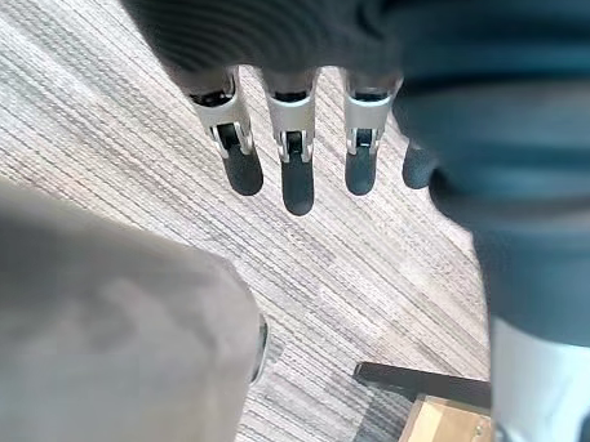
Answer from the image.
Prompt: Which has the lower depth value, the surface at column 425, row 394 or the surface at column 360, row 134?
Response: surface at column 360, row 134

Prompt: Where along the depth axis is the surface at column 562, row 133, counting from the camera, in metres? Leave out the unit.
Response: 0.038

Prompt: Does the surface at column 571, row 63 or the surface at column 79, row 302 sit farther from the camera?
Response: surface at column 79, row 302

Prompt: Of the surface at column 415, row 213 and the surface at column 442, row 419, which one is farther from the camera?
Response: surface at column 415, row 213

